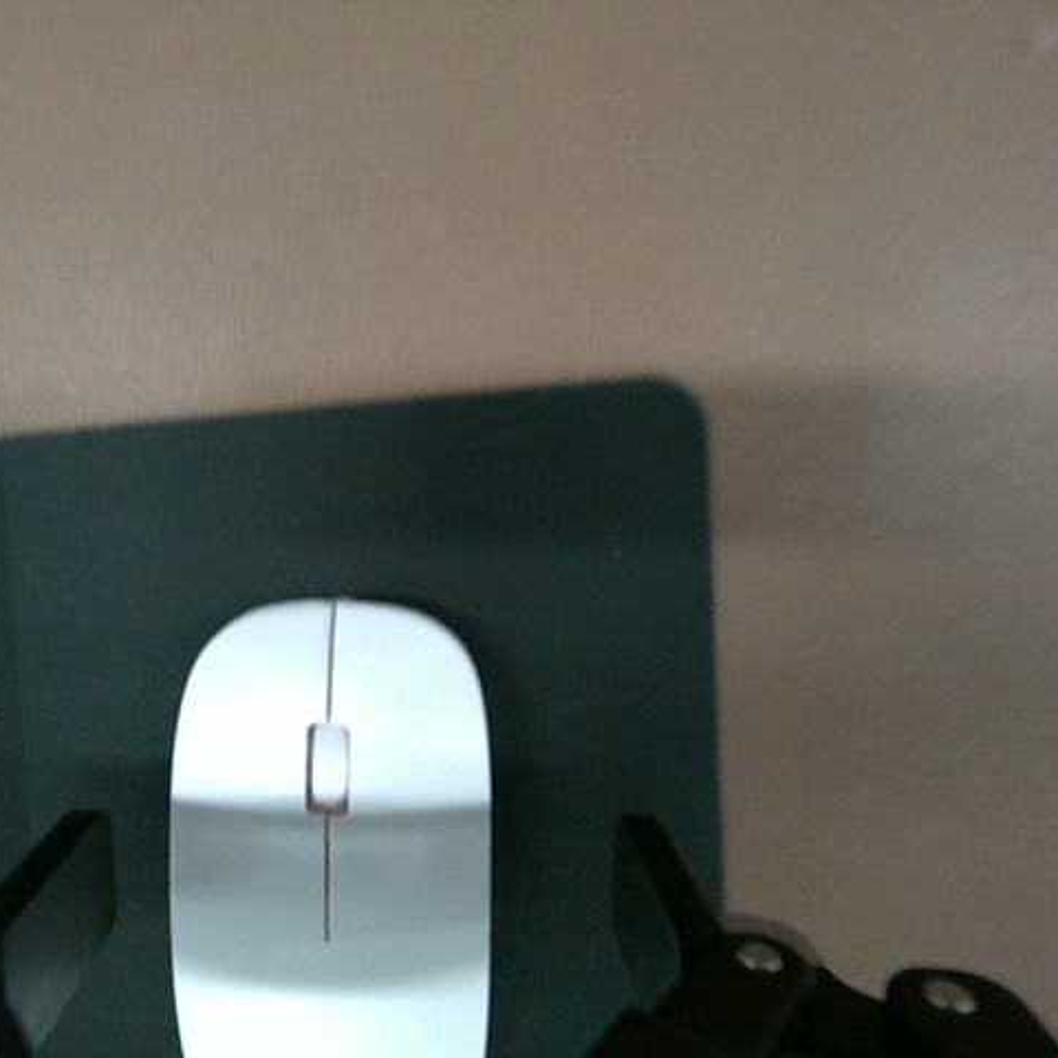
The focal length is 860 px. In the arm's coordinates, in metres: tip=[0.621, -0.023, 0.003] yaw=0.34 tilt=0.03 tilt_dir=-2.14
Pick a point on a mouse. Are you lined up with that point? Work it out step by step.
Mouse: at (333, 827)
Where the gripper would land: (363, 861)
Gap right in the picture ≈ -0.004 m
Gap up in the picture ≈ 0.012 m
Picture right, in the arm's axes = (cos(yaw), sin(yaw)) = (cos(0.34), sin(0.34)) = (0.943, 0.333)
Picture up, in the arm's axes = (-sin(yaw), cos(yaw)) = (-0.333, 0.943)
Move = gap right * picture right + gap up * picture up = -0.004 * (0.943, 0.333) + 0.012 * (-0.333, 0.943) = (-0.008, 0.010) m
New position = tip + move = (0.621, -0.023) + (-0.008, 0.010) = (0.613, -0.013) m
Length of the move = sqrt((-0.008)^2 + 0.010^2) = 0.013 m
Lined up (within 0.02 m)? 0.013 < 0.02, so yes
